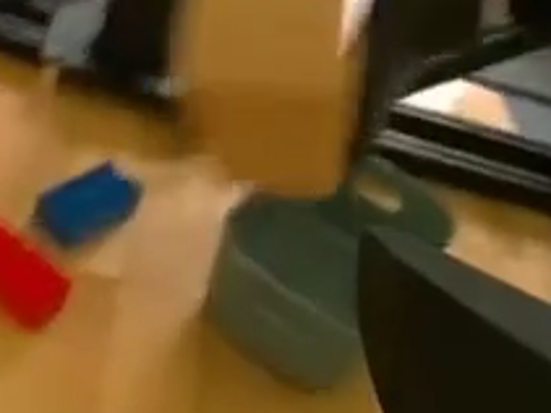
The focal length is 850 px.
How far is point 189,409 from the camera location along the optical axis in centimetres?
44.1

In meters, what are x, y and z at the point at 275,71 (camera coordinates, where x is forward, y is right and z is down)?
(0.156, -0.001, -0.025)

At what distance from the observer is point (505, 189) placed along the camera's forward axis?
0.705 meters

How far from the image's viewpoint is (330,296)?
1.758 ft

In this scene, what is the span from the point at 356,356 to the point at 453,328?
0.372 meters

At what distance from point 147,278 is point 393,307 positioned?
0.404m

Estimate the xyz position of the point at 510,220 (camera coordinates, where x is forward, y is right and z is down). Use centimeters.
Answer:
(69.4, 16.8, 0.8)

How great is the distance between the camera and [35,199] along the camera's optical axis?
506mm

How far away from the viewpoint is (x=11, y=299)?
431 mm

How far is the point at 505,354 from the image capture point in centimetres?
8.3

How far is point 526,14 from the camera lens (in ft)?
0.845

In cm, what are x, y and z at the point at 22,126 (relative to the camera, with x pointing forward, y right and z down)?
(55.2, -17.1, -5.3)

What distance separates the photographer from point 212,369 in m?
0.467

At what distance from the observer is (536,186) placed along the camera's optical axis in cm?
71.2

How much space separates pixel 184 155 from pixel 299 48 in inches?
17.55

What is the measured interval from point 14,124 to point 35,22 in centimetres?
11.3

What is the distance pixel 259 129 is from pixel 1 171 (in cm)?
38.5
